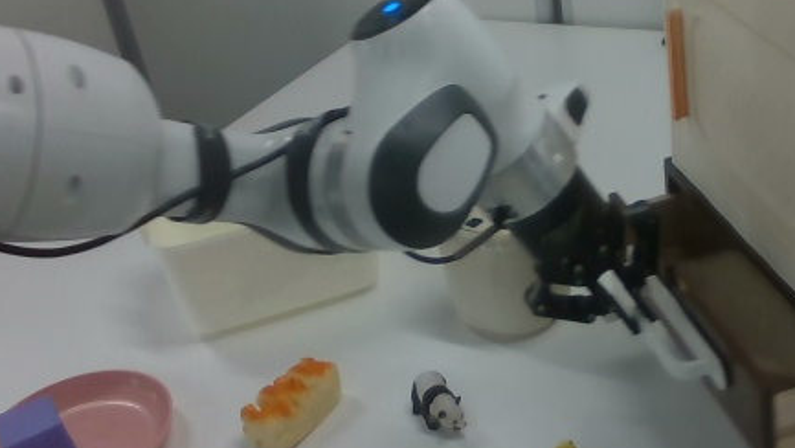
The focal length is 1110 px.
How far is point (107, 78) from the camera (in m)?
0.565
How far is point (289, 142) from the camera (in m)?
0.776
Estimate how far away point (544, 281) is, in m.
0.896
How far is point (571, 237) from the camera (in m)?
0.847
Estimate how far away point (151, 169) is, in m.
0.586
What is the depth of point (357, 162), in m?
0.712
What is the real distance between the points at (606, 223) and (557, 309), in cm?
8.3
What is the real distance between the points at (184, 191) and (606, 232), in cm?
33.2
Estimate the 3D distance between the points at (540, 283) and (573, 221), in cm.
8.0
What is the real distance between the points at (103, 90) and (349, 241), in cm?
22.7
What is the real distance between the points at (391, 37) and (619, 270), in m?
0.286
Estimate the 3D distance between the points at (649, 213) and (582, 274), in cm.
7.2
